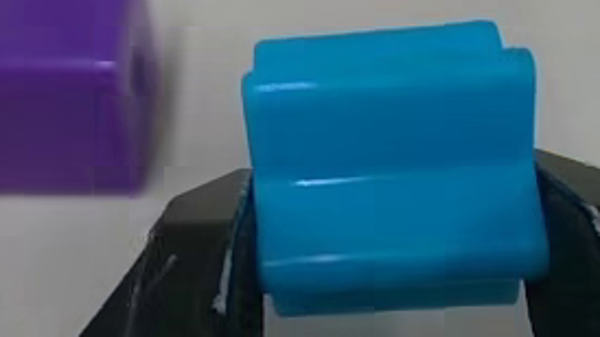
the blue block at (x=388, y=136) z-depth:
3in
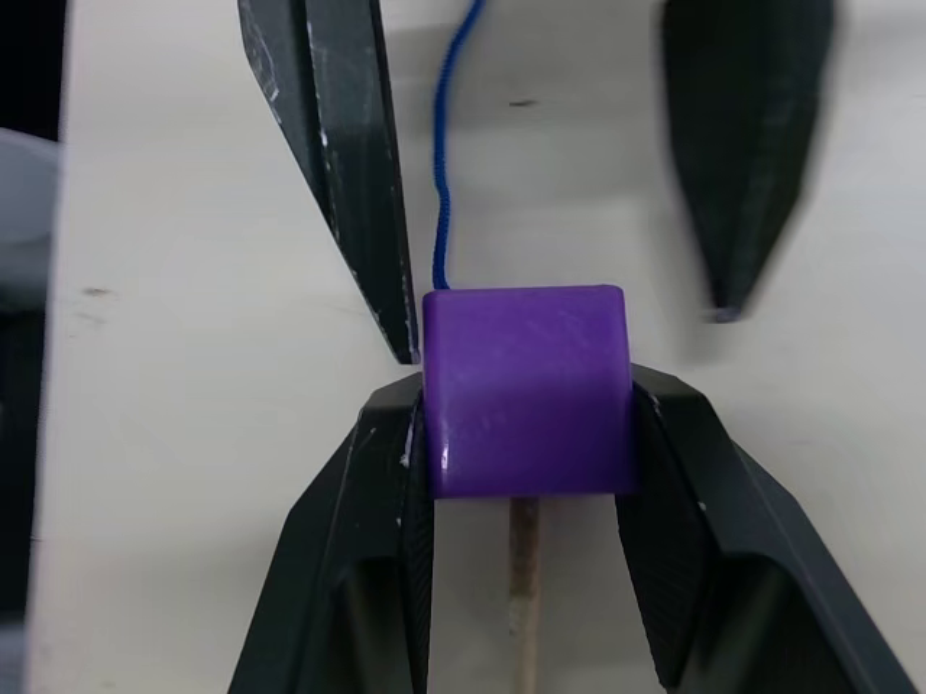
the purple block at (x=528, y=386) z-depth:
3in
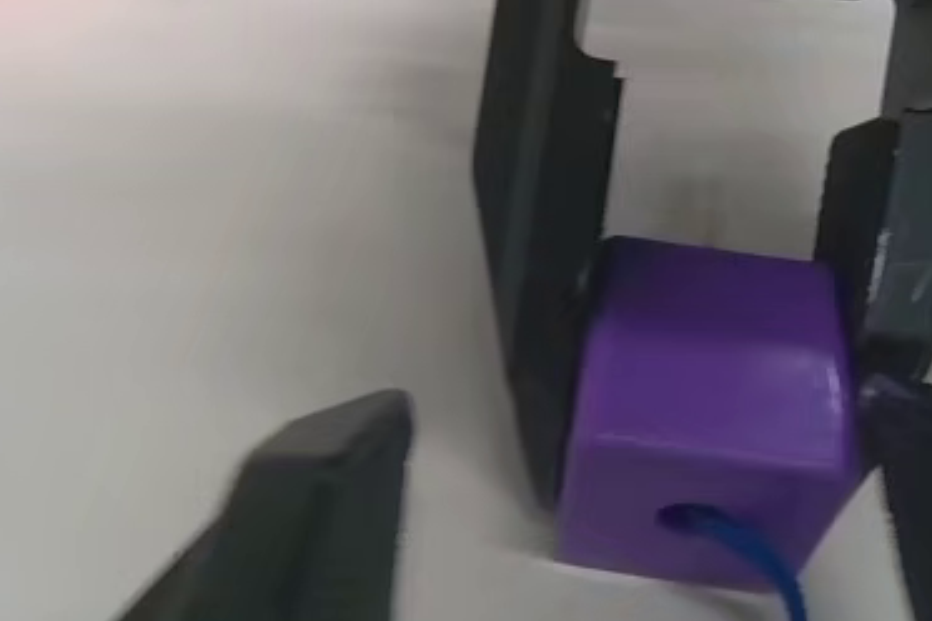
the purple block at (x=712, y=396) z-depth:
4in
